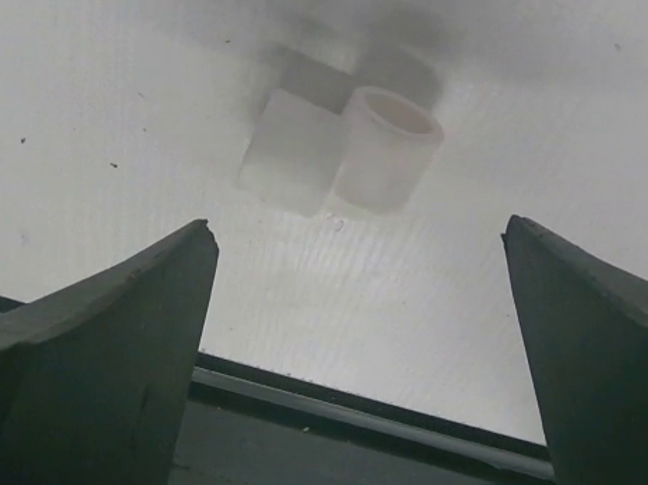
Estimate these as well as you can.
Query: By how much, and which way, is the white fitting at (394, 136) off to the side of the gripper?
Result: right 0.011 m
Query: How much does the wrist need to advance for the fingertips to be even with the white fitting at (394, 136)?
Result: 0.040 m
